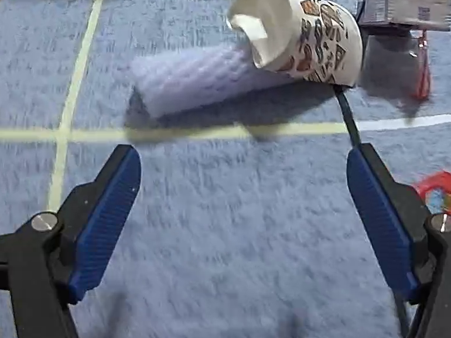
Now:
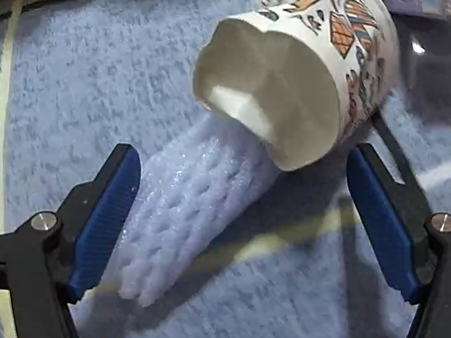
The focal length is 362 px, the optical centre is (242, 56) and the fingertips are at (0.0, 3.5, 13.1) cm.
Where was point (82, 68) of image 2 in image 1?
[151, 18]
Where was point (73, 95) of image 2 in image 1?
[143, 32]
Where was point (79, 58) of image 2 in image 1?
[150, 12]
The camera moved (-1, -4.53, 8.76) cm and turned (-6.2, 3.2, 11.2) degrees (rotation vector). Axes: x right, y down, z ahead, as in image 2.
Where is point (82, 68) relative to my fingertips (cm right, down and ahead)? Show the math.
In image 1: (151, 18)
Lens distortion: significant, but it mostly cancels in the depth
Without the rotation = (151, 18) rotated by (6.2, -3.2, -11.2) degrees = (118, -2)
Shift in y = -2 - 68 = -70 px
Pixels from centre = -2 - 56 = -58 px
Depth = (focal length * move down - pixels from centre * move ahead) / shift = (362 * (-4.53) - (-58) * 8.76) / (-70) = (-1639.86 - (-508.08)) / (-70) = -1131.78 / (-70) = 16.2 cm
Right of the camera ~ -7.6 cm
Down from the camera ~ 0.6 cm
Offset = (right, down, depth) - fingertips = (-7.6, 0.6, 16.2) - (0.0, 3.5, 13.1) = (-7.6, -2.9, 3.1) cm
Would closing now pinch that exact spot? no
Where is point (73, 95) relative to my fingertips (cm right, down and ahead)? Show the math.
In image 1: (143, 32)
Lens distortion: significant, but it mostly cancels in the depth
Without the rotation = (143, 32) rotated by (6.2, -3.2, -11.2) degrees = (113, 14)
Shift in y = 14 - 95 = -81 px
Pixels from centre = 14 - 56 = -42 px
Depth = (focal length * move down - pixels from centre * move ahead) / shift = (362 * (-4.53) - (-42) * 8.76) / (-81) = (-1639.86 - (-367.92)) / (-81) = -1271.94 / (-81) = 15.7 cm
Right of the camera ~ -8.0 cm
Down from the camera ~ 1.8 cm
Offset = (right, down, depth) - fingertips = (-8.0, 1.8, 15.7) - (0.0, 3.5, 13.1) = (-8.0, -1.7, 2.6) cm
Would closing now pinch that exact spot? no
